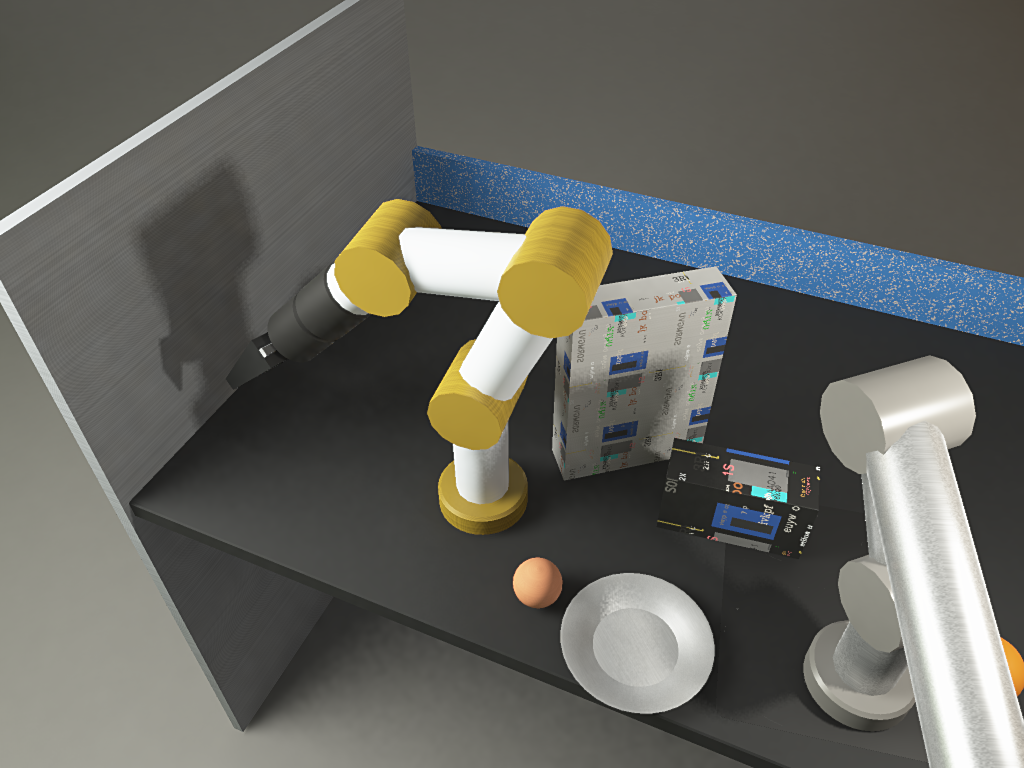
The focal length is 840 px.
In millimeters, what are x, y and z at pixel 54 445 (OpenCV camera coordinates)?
(-1128, 152, 2061)

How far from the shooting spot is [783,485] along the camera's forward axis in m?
0.974

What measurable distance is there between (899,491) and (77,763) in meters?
1.504

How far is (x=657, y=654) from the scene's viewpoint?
92.4 centimetres

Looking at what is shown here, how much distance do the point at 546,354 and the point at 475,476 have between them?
0.339 meters

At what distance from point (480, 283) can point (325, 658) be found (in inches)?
43.87

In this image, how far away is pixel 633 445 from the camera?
1.092 meters

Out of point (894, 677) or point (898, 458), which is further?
point (894, 677)

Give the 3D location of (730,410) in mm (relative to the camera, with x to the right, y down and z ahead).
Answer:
(313, 38, 1198)

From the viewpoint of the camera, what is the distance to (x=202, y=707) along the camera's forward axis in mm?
1583

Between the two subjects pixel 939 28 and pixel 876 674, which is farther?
pixel 939 28

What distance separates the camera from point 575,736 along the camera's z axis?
1.540 metres

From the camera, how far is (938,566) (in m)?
0.627

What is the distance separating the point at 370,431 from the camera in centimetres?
117.2

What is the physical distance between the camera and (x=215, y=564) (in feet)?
4.299

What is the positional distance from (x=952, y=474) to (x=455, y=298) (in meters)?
0.865

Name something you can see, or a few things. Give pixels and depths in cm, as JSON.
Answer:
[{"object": "ball", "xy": [537, 582], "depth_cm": 93.5}, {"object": "plate", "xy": [637, 643], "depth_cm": 93.4}]
